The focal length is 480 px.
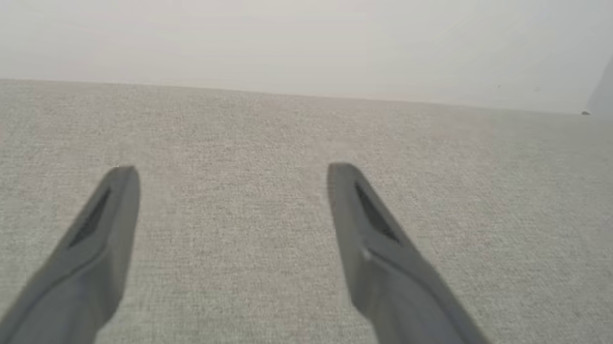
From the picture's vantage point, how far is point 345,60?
2.080 ft

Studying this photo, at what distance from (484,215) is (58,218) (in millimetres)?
263

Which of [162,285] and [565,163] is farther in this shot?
[565,163]

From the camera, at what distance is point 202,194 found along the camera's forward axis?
11.45 inches

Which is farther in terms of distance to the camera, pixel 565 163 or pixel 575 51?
pixel 575 51

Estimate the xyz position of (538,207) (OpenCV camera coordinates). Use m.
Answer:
(0.154, 0.021, 0.346)

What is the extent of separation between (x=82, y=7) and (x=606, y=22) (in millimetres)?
725

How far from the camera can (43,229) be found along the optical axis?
248 millimetres

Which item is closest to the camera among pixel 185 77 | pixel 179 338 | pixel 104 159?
pixel 179 338

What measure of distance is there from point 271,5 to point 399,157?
0.296 metres

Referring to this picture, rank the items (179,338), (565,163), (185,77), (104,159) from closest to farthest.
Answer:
(179,338)
(104,159)
(565,163)
(185,77)

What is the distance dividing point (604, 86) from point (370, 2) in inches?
17.24

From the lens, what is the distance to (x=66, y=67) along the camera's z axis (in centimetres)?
53.7

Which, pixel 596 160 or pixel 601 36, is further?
pixel 601 36

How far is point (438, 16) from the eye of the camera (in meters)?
0.630

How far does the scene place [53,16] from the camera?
1.631ft

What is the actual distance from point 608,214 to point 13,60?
607 millimetres

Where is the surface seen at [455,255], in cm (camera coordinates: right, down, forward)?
(8.3, 4.5, 29.0)

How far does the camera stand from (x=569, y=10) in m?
0.677

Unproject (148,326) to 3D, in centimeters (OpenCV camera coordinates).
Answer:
(-7.2, 7.0, 21.8)

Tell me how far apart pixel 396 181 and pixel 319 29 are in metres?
0.325

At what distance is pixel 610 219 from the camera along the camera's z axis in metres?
0.353

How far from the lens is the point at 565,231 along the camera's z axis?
330 millimetres
